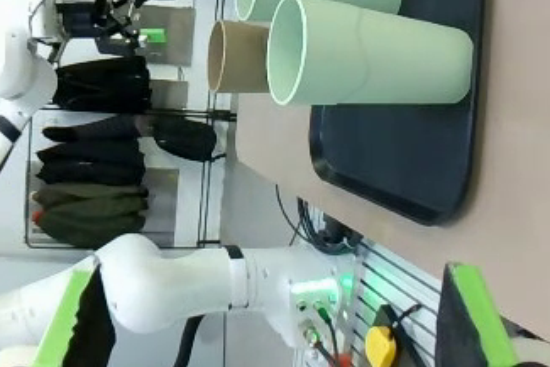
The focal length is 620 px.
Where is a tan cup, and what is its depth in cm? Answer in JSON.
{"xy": [239, 46], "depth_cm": 65.9}
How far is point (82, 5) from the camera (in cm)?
88.3
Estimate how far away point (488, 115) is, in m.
0.474
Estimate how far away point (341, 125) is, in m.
0.746
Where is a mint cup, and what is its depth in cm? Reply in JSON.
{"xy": [332, 51], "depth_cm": 43.9}
